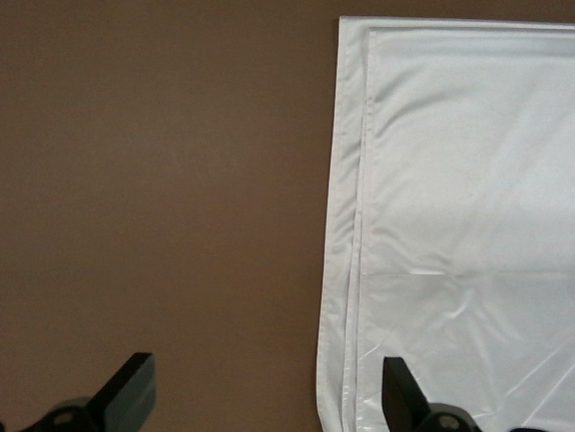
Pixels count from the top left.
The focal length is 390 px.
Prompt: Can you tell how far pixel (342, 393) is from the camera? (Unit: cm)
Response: 60.4 centimeters

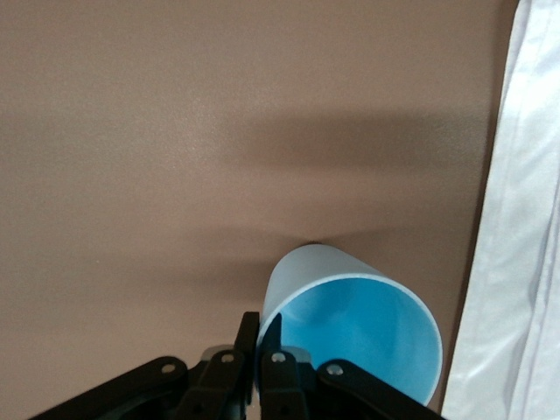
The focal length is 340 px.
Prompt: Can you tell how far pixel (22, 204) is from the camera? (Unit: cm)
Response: 21.1 centimeters

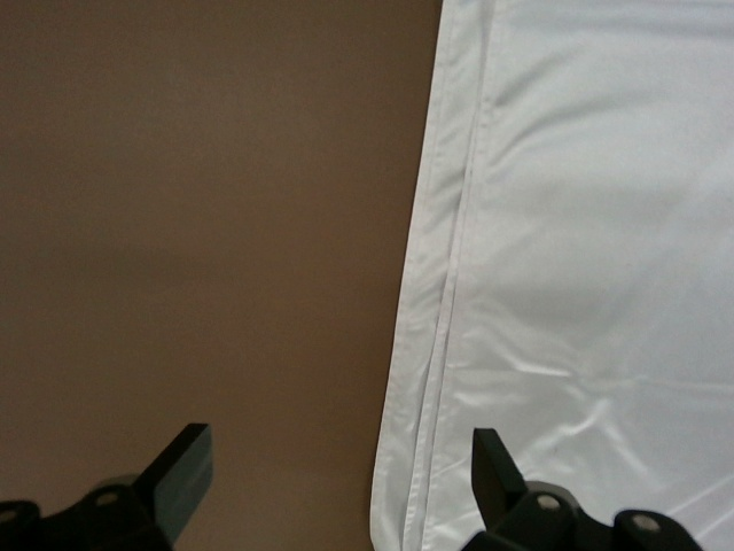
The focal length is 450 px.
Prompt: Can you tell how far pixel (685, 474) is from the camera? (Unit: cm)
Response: 48.4 centimeters

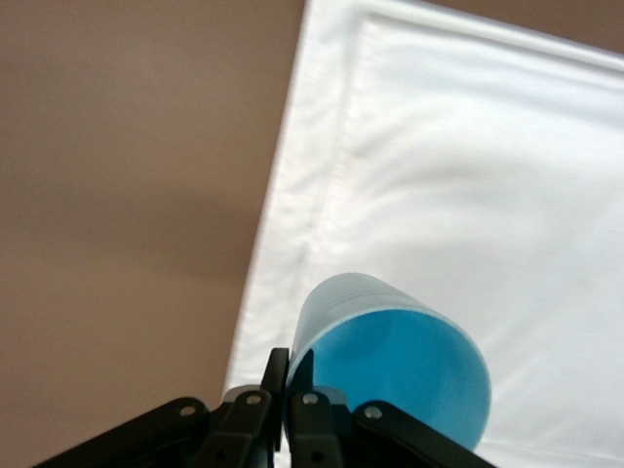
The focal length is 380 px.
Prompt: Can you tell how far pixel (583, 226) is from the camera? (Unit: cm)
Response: 32.0 centimeters

